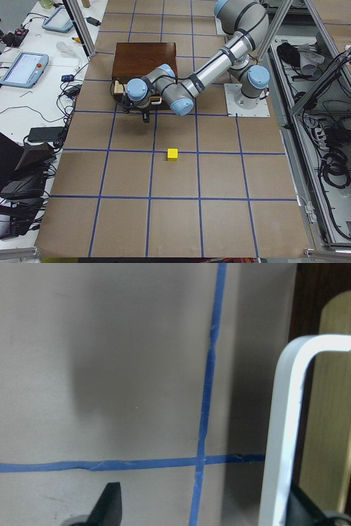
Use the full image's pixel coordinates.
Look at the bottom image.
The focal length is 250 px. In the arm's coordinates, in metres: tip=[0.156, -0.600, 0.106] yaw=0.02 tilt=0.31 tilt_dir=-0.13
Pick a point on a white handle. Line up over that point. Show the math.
White handle: at (284, 427)
Spot straight below the gripper: (155, 434)
Offset right in the image ≈ 0.053 m
Offset up in the image ≈ 0.037 m
Image right, in the arm's axes = (cos(yaw), sin(yaw)) = (cos(0.02), sin(0.02)) = (1.000, 0.020)
Image up, in the arm's axes = (-sin(yaw), cos(yaw)) = (-0.020, 1.000)
Move = offset right × image right + offset up × image up = 0.053 × (1.000, 0.020) + 0.037 × (-0.020, 1.000) = (0.052, 0.038) m
Target = tip + move = (0.156, -0.600) + (0.052, 0.038) = (0.208, -0.562) m
Length of the move = √(0.052² + 0.038²) = 0.064 m
Lined up before the move (within 0.02 m)? 0.064 ≥ 0.02, so no
